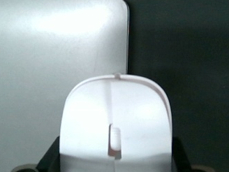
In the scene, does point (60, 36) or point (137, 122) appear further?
point (60, 36)

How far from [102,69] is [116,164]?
0.087 metres

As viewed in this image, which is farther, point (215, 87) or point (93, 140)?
point (215, 87)

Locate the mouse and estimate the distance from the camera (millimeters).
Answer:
(116, 146), 130 millimeters

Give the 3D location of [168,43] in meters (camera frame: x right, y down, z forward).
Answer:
(0.041, -0.032, 0.202)

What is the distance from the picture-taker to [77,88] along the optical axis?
132 mm

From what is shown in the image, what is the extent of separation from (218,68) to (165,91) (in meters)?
0.044

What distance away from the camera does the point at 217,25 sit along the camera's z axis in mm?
193

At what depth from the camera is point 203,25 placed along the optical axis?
195 mm

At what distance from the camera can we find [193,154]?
217 mm

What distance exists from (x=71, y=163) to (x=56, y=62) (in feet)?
0.309

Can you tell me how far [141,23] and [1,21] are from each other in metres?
0.109

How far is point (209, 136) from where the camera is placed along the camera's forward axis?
0.212 metres

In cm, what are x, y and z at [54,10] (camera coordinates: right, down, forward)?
(-4.5, -5.6, 20.1)

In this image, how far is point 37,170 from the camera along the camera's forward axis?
0.415 feet

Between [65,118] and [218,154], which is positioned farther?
[218,154]

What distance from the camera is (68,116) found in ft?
0.438

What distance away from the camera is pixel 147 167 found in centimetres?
13.1
